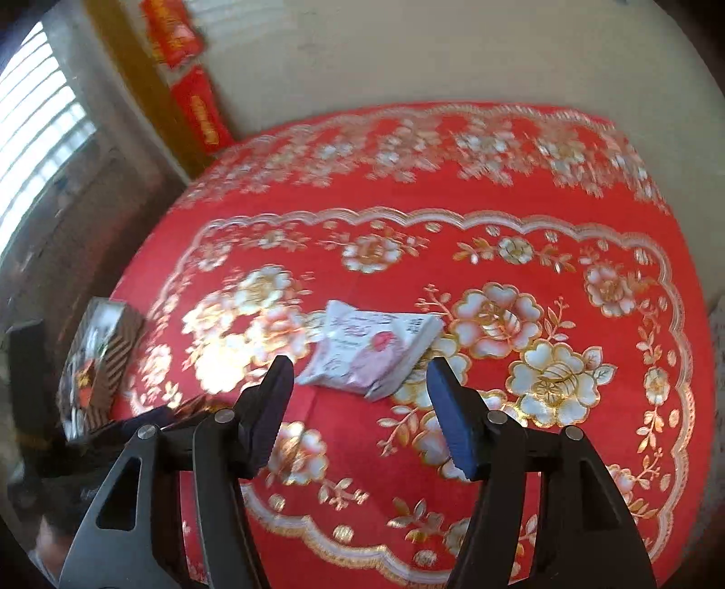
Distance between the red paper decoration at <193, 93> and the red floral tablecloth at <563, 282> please 82.9 cm.
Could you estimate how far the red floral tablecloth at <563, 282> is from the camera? 16.2 cm.
